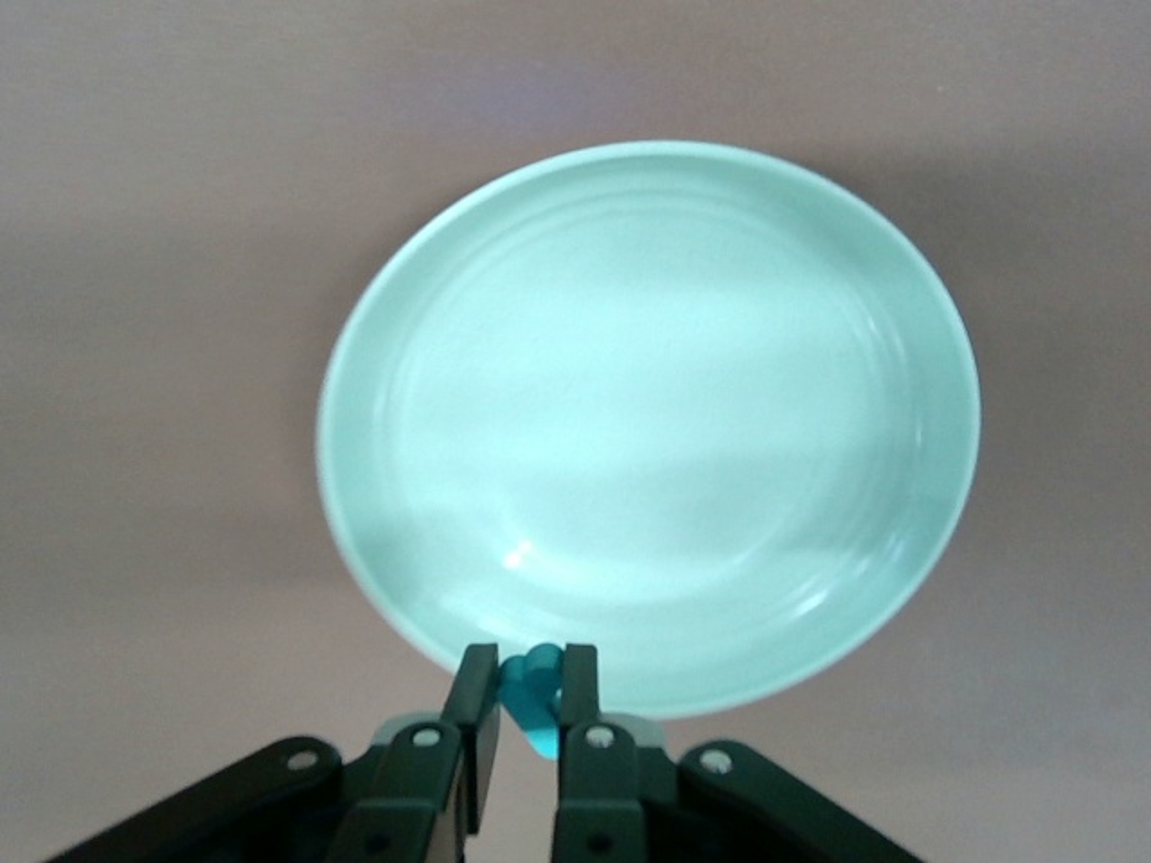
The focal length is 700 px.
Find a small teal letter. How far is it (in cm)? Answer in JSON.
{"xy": [529, 685], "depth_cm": 15.2}
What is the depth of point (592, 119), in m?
0.188
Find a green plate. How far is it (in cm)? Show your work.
Pixel: (648, 416)
Edge pixels: (337, 342), (962, 505)
Span in the image = √((962 - 337)² + (505 - 342)²) = 646 px
Actual span ≈ 19.2 cm
Depth = focal length · actual span / span in the image = 700 · 19.2 / 646 = 20.8 cm
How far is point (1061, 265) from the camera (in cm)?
20.6
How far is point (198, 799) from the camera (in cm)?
10.2
